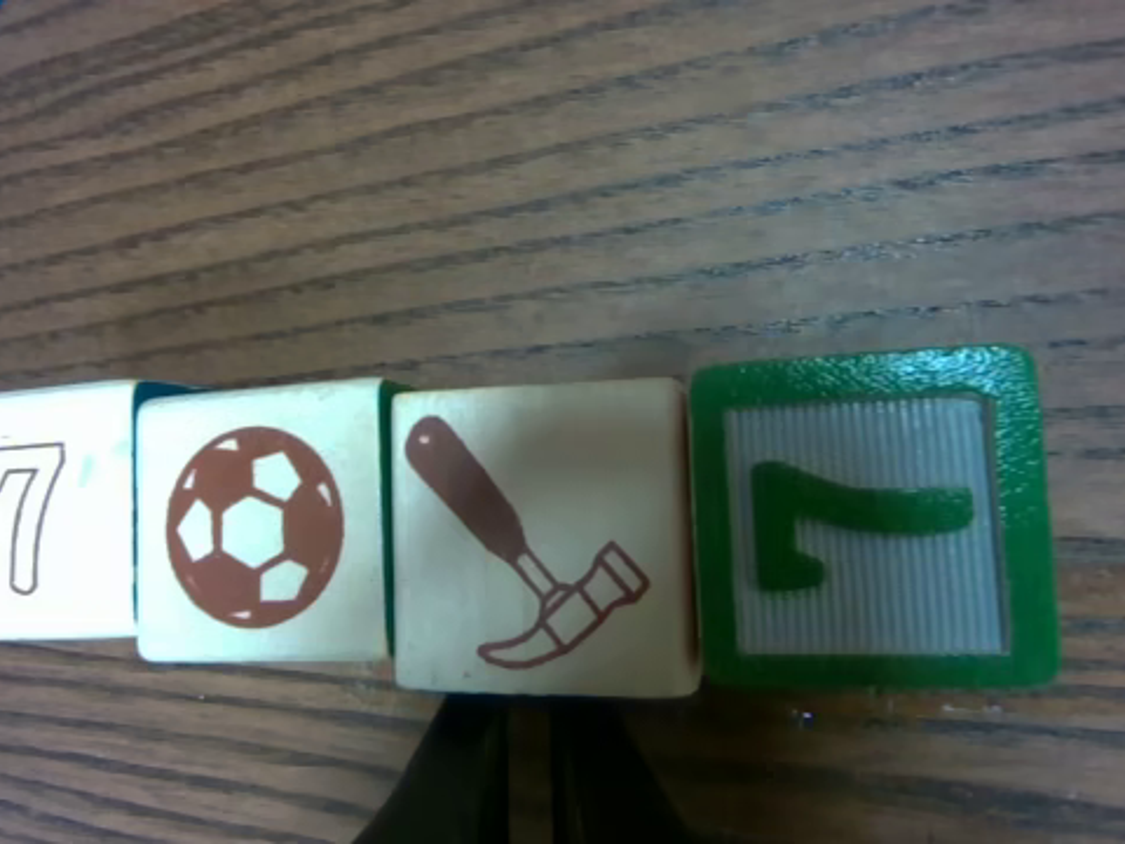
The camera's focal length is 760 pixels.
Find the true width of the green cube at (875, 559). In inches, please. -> 1.2
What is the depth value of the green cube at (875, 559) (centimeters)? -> 6.8
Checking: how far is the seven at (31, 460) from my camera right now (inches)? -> 3.5
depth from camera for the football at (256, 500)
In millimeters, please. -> 81
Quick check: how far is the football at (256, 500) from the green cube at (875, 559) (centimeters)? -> 6.2
